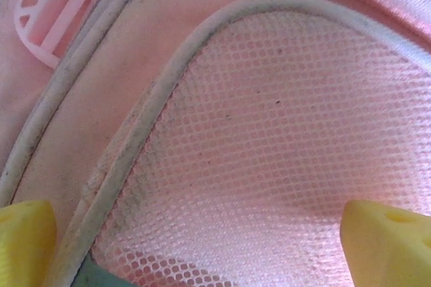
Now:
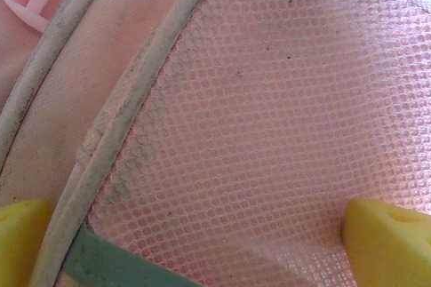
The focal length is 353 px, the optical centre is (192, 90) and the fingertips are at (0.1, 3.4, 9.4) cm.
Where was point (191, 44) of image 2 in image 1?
[187, 92]
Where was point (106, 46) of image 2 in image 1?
[110, 88]
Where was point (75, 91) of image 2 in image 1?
[81, 128]
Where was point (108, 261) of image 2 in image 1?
out of view
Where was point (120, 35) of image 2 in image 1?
[123, 77]
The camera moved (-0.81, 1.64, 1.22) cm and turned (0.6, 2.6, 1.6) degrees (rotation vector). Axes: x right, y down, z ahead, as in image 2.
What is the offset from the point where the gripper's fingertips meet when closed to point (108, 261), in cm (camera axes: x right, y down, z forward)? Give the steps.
In image 1: out of view, so can't triangulate
Estimated depth ≈ 8.0 cm
Right of the camera = (x − centre x) × depth ÷ focal length = (108 − 192) × 8.0 ÷ 353 = -1.9 cm
Down from the camera = (y − centre y) × depth ÷ focal length = (261 − 90) × 8.0 ÷ 353 = 3.9 cm
From the fingertips = (right, down, depth) − fingertips = (-1.9, 3.9, 8.0) − (0.1, 3.4, 9.4) = (-2.0, 0.5, -1.4) cm
Is that point where the fingertips would close? maybe
